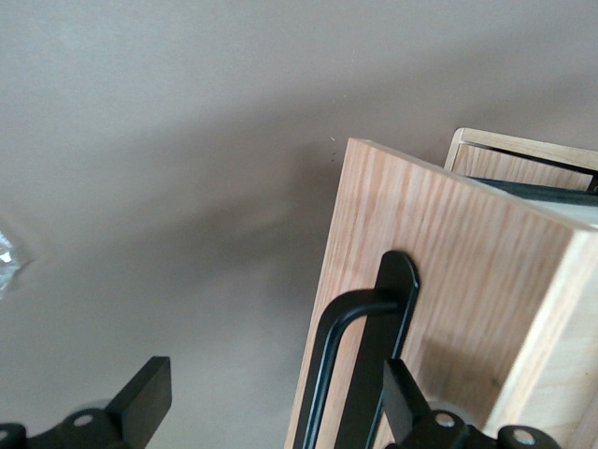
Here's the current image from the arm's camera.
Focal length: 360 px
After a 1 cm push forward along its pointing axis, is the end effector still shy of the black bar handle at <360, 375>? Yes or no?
Yes
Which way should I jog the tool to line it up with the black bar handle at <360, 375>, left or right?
Right
